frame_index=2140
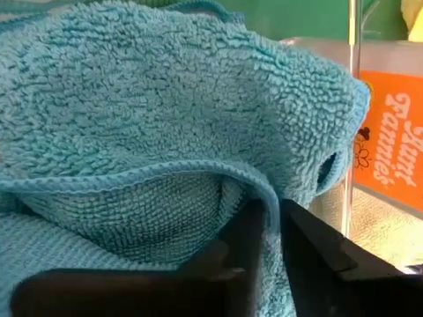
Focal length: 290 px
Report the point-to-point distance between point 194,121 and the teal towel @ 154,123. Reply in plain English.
I get 0.6 inches.
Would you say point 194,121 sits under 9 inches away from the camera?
yes
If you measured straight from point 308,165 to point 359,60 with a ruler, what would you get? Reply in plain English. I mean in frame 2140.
My estimate is 3.1 inches.
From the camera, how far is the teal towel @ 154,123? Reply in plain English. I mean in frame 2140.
4.0 inches.
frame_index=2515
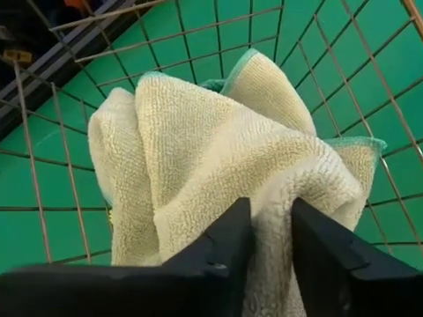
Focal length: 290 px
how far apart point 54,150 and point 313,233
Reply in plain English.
Around 10.0 inches, point to point.
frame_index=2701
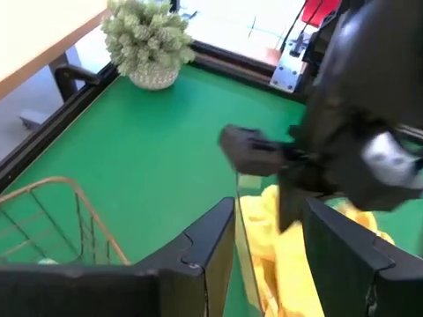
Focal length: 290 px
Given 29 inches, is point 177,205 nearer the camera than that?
yes
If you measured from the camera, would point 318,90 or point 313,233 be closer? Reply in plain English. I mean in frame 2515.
Point 313,233 is nearer.
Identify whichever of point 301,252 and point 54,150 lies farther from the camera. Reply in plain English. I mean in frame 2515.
point 54,150
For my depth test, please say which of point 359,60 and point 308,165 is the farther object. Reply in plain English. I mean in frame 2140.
Point 359,60 is the farther one.
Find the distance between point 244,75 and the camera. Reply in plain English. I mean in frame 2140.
3.8 inches from the camera.
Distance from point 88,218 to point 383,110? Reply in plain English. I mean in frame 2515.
Close to 11.1 inches.
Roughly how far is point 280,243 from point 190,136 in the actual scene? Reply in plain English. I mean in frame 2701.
Around 9.9 inches.
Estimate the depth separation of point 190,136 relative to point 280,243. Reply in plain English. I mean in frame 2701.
Close to 7.4 inches.
